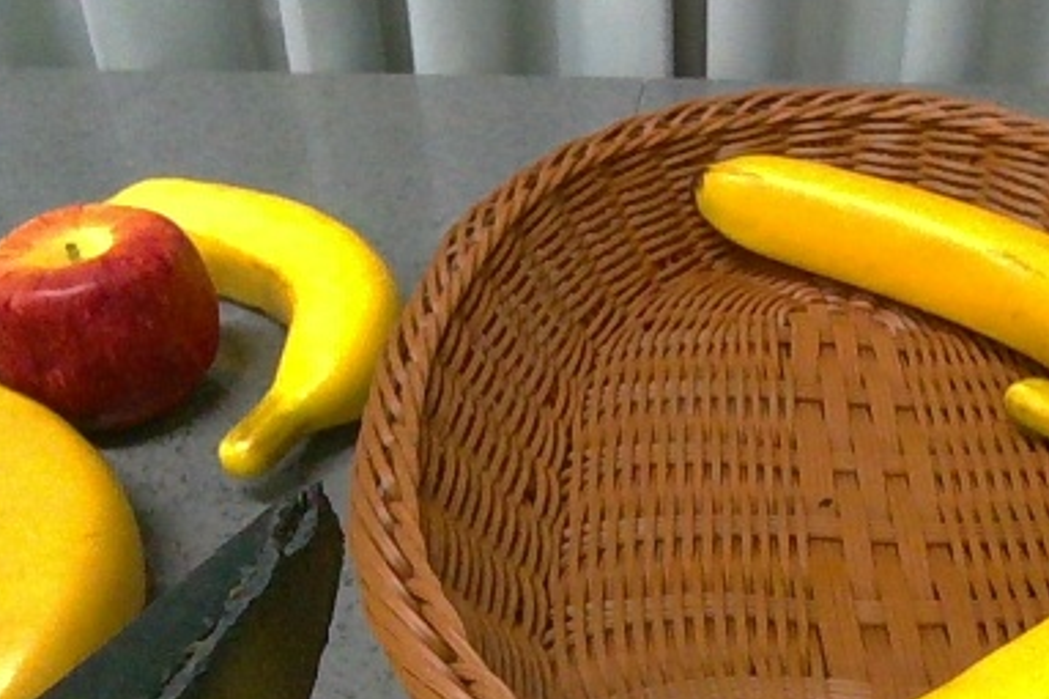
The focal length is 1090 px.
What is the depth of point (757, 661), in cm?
27.0
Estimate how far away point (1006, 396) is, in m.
0.340
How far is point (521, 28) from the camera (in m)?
0.684
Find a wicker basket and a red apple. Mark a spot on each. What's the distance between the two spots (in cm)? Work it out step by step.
Wicker basket: pixel (697, 503), depth ≈ 31.8 cm
Red apple: pixel (94, 291), depth ≈ 33.5 cm
Difference in the image plane ≈ 19.5 cm
Depth difference = 33.5 - 31.8 = 1.7 cm
Total distance = √(difference in the image plane² + depth difference²) = √(19.5² + 1.7²) = 19.6 cm
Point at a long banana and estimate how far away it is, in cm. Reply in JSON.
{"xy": [277, 250], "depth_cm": 39.4}
